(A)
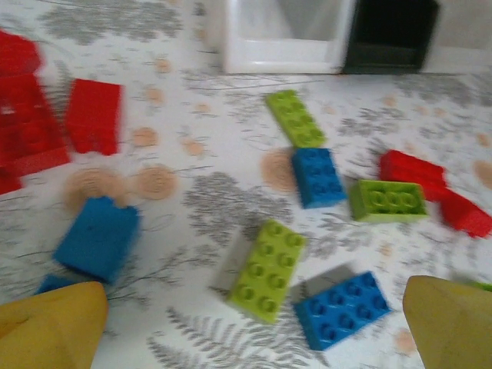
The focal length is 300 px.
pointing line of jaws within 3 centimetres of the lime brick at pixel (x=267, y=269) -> Nope
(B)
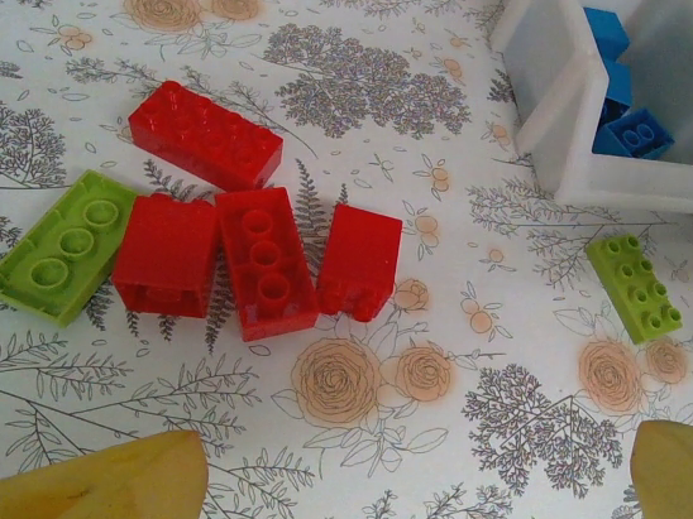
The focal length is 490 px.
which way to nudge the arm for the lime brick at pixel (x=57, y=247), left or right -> Left
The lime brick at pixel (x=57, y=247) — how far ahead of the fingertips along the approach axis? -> Roughly 11.0 centimetres
